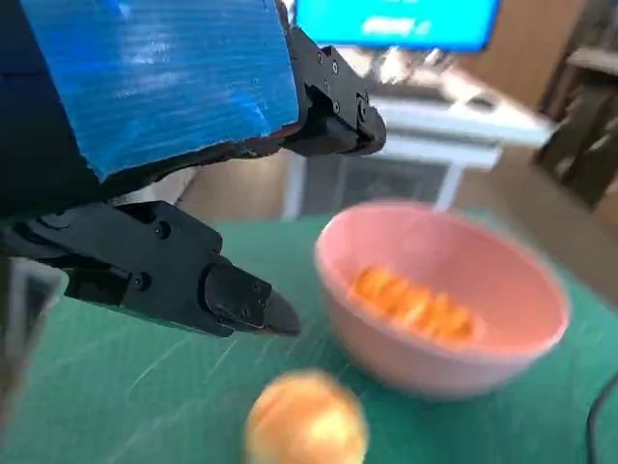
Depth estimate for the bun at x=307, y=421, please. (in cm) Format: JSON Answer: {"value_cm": 21.6}
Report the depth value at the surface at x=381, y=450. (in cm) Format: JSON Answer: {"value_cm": 26.4}
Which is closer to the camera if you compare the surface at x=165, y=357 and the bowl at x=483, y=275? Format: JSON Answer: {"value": "surface at x=165, y=357"}
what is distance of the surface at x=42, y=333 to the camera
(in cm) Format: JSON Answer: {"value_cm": 30.5}
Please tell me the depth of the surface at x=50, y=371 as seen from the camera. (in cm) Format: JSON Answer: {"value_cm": 27.8}
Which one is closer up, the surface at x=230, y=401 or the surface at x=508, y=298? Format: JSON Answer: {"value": "surface at x=230, y=401"}
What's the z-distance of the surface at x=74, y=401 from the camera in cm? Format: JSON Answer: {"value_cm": 26.2}
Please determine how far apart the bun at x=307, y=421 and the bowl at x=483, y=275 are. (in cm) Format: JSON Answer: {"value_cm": 22.4}
